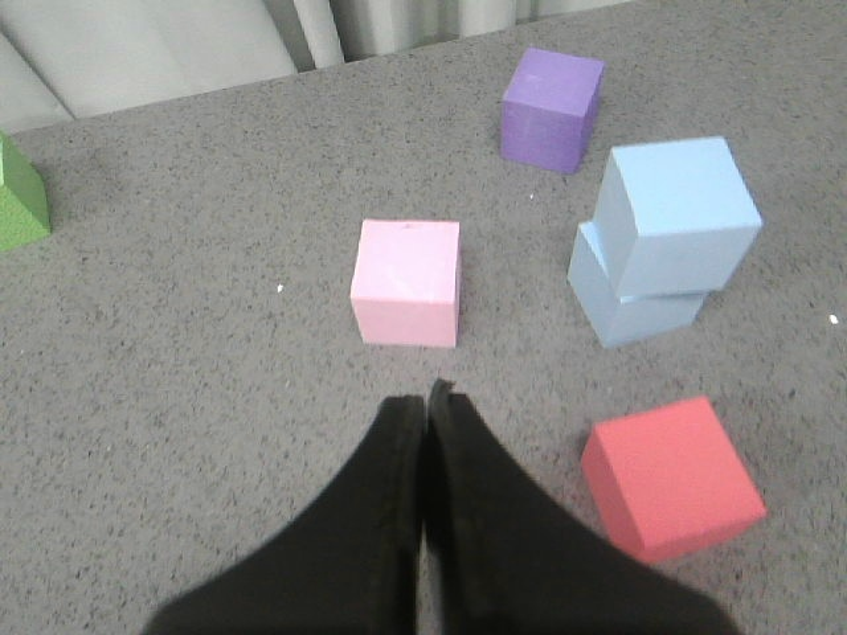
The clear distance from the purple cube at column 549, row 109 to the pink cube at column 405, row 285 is 11.2 centimetres.
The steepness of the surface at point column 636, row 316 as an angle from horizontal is 89 deg.
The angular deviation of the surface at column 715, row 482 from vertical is 90 deg.
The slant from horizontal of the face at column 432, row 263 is 1 deg.
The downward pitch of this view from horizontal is 60 deg.
